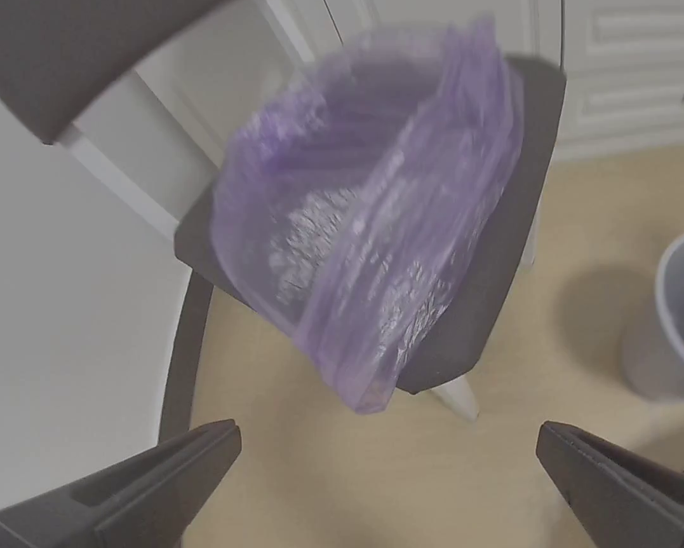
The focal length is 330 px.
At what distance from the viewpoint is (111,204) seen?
70.9 cm

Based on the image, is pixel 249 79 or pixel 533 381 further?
pixel 249 79

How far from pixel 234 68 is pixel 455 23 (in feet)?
1.35

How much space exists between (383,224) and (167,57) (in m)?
0.64

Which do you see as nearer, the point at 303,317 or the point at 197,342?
the point at 303,317

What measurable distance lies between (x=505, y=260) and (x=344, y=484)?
55.6 centimetres

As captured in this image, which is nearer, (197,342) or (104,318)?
(104,318)

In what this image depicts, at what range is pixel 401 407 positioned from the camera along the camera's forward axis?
0.59 m

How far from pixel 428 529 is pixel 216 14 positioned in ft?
3.12

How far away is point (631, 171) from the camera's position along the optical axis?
1.982 feet

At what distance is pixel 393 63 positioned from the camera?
0.974 feet

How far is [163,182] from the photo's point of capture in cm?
88.0

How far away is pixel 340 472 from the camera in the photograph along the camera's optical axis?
0.58 m

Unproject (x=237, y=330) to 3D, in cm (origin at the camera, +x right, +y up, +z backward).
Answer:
(-27.8, -15.0, -86.1)

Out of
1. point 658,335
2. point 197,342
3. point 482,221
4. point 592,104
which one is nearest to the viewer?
point 482,221

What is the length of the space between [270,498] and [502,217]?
2.274 ft

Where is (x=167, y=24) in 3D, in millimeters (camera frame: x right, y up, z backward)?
(-208, 280, -300)

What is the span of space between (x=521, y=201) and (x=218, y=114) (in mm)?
647

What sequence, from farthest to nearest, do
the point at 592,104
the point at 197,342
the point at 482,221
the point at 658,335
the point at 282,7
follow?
the point at 197,342 > the point at 592,104 > the point at 282,7 > the point at 658,335 > the point at 482,221

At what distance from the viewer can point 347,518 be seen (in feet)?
1.74

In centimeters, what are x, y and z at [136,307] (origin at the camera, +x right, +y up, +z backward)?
(-49.8, -8.1, -73.7)

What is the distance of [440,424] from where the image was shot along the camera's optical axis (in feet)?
1.79

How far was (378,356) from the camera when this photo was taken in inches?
6.47
